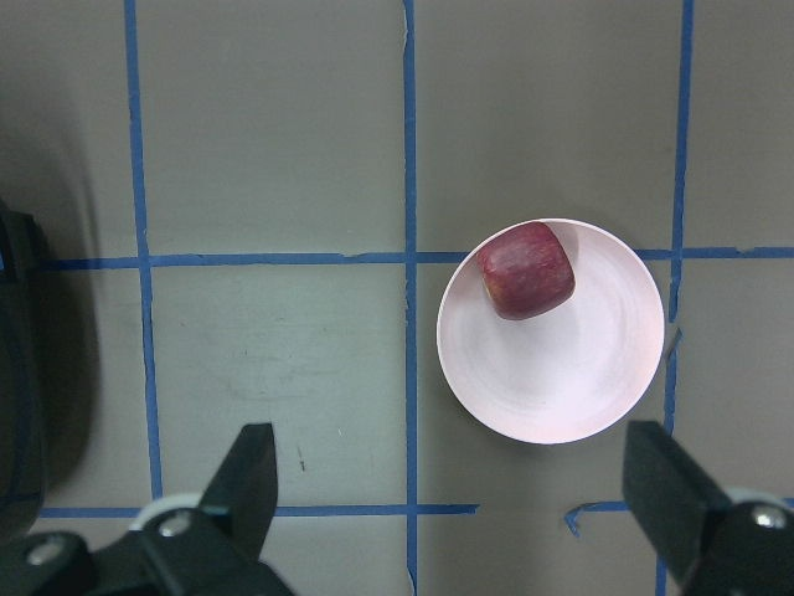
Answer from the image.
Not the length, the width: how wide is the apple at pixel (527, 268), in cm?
~6.8 centimetres
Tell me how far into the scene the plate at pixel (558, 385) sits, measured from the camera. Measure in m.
~0.528 metres
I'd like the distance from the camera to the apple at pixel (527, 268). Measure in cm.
~44.5 centimetres
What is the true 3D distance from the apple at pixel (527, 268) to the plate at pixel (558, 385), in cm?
~13.9 centimetres
